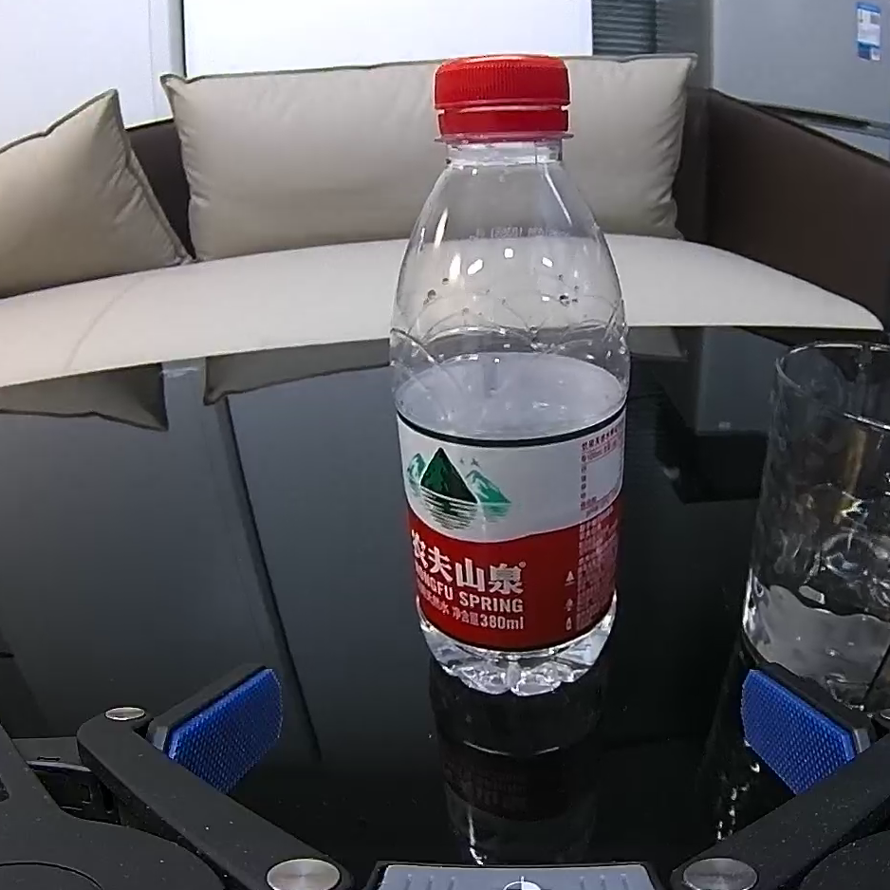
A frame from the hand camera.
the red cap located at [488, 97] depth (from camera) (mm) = 145
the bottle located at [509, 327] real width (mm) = 61
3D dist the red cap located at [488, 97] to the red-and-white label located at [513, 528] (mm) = 107
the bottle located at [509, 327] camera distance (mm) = 165
